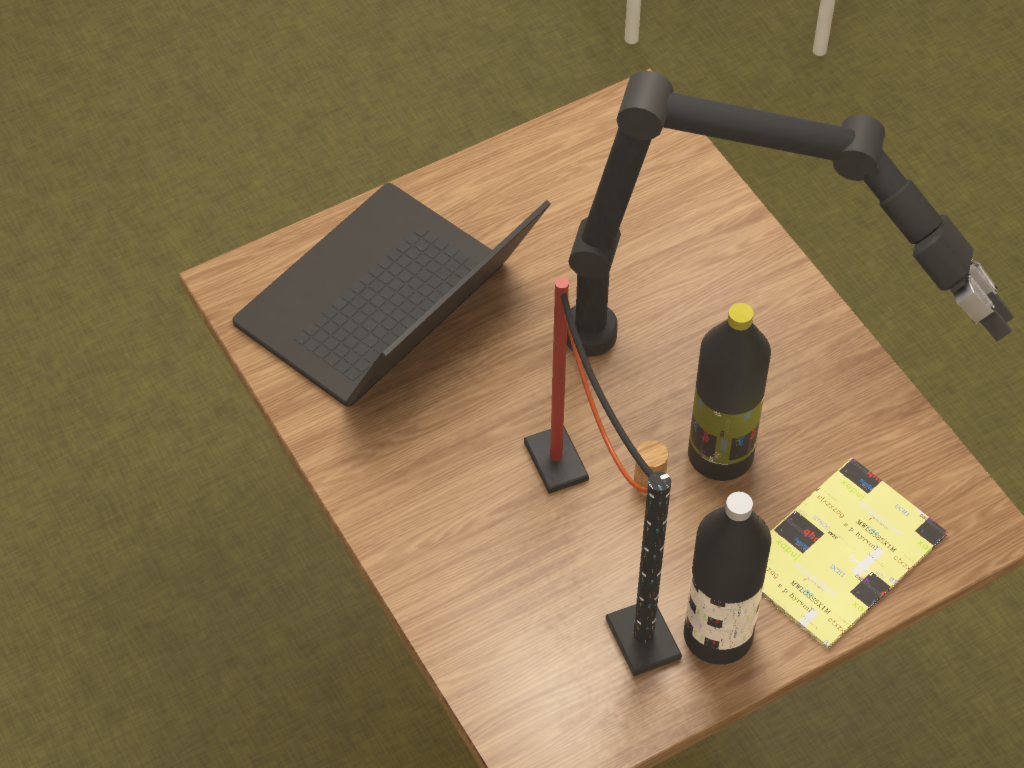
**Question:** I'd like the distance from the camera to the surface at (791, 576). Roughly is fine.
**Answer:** approx. 9 feet

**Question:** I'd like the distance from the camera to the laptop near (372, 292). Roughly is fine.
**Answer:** approx. 10 feet

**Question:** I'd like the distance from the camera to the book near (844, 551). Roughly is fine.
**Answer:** approx. 9 feet

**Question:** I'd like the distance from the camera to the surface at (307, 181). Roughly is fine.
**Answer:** approx. 14 feet

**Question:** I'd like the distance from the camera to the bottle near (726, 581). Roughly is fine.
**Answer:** approx. 8 feet

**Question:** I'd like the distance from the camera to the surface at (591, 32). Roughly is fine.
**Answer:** approx. 15 feet

